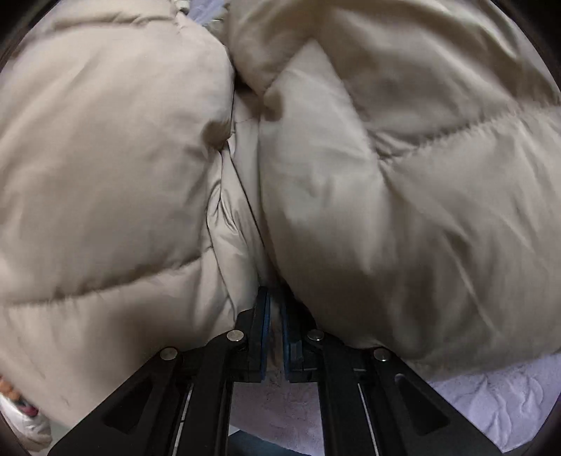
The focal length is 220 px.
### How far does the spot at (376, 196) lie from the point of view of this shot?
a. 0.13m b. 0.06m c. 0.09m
b. 0.06m

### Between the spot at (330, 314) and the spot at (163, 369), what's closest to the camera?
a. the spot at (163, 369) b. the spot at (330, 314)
a. the spot at (163, 369)

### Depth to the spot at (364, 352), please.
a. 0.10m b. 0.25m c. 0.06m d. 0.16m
c. 0.06m

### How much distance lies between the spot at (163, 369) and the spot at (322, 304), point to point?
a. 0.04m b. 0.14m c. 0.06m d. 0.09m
c. 0.06m

